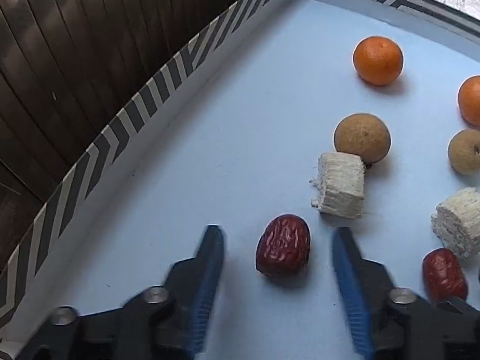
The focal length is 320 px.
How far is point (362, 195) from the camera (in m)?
0.125
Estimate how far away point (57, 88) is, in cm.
21.0
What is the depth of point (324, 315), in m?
0.121
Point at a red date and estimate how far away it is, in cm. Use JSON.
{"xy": [281, 253], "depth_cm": 11.9}
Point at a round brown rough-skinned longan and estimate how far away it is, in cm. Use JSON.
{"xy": [362, 136], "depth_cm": 14.3}
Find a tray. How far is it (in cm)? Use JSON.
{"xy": [224, 138], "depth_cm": 16.9}
